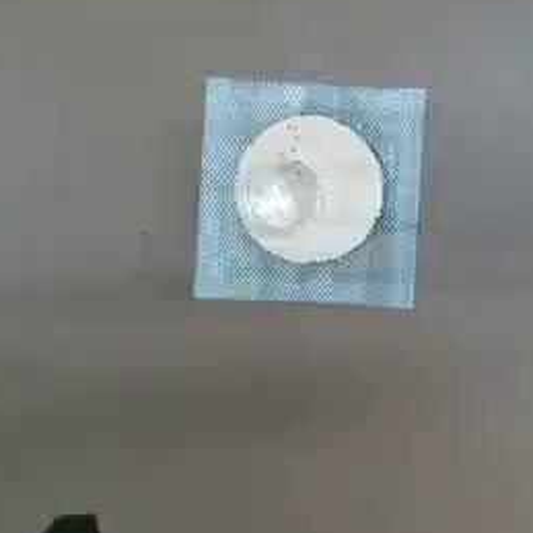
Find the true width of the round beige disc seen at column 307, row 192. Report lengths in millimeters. 82 millimeters.
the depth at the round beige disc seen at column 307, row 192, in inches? 17.5 inches.
